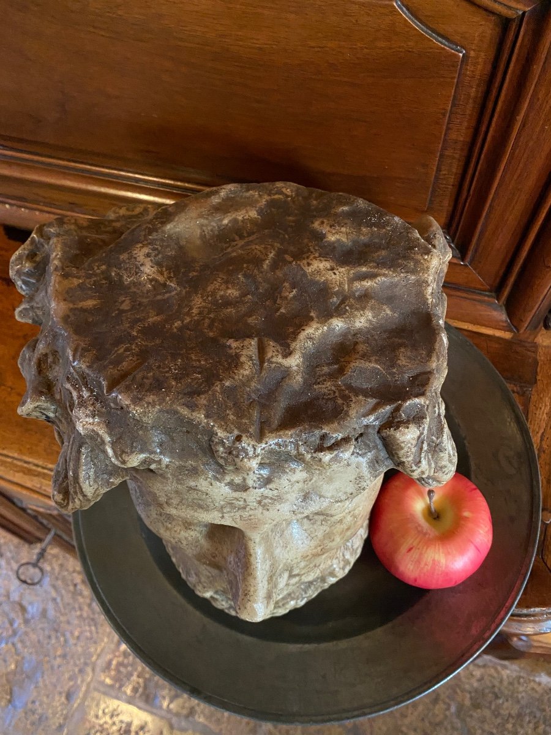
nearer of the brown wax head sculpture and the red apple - The brown wax head sculpture
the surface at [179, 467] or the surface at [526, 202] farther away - The surface at [526, 202]
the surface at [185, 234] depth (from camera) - 16.6 inches
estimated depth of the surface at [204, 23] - 18.6 inches
